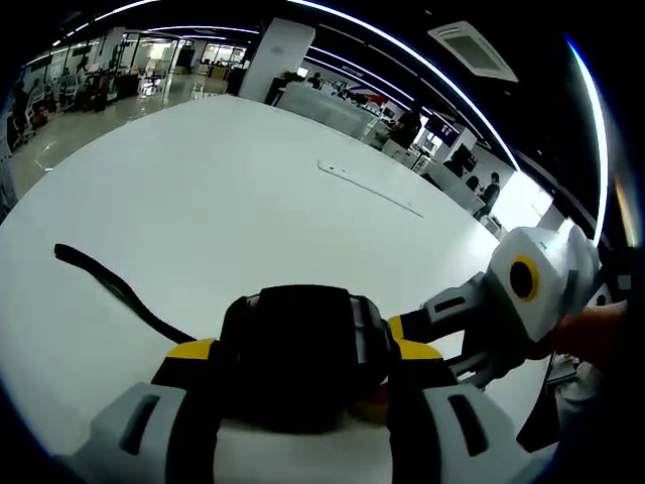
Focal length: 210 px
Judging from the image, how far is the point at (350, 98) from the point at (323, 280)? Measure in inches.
238.8 in
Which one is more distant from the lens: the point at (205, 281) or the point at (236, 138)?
the point at (236, 138)
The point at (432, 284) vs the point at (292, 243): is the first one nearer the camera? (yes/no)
no
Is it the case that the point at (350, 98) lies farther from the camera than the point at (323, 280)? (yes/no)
yes
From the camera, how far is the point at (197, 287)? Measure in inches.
5.6 in
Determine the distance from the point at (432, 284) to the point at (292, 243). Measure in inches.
8.8 in
